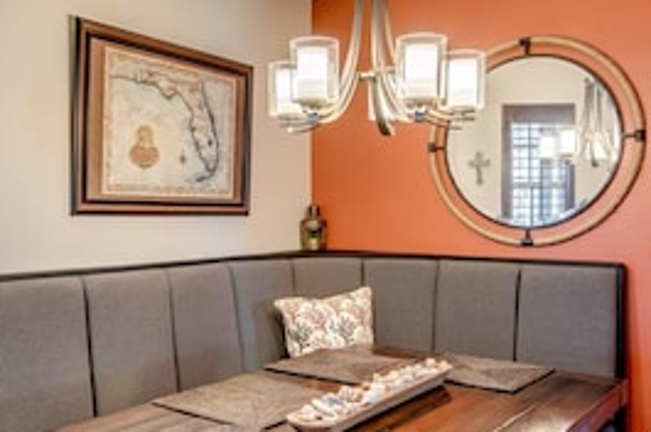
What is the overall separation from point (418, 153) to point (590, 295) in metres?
1.05

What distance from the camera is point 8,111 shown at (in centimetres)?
231

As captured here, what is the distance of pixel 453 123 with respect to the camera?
2.13m

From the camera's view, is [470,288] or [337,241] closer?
[470,288]

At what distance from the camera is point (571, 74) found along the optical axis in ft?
10.3

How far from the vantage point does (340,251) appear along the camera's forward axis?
3761mm

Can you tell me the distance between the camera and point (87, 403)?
2309 mm

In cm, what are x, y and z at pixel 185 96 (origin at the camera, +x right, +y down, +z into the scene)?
(-63, -52, 304)

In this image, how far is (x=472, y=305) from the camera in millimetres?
3178

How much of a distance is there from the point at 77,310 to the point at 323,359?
88 cm

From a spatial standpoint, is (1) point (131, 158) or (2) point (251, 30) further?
(2) point (251, 30)

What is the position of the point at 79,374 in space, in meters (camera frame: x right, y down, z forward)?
(-0.86, 0.55, 2.30)

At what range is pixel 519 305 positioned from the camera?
10.1ft

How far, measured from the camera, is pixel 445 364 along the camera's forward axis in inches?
90.6

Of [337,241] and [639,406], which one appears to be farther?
[337,241]

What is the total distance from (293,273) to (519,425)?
1845 millimetres

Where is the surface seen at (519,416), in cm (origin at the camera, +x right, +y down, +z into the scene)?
(51, 54, 189)

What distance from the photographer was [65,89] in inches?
98.8

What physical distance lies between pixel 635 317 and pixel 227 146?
1924 mm

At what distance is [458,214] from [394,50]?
146 cm

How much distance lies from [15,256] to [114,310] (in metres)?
0.40

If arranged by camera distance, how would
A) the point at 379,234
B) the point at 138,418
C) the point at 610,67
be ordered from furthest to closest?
the point at 379,234 → the point at 610,67 → the point at 138,418

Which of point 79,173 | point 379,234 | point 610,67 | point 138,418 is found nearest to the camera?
point 138,418
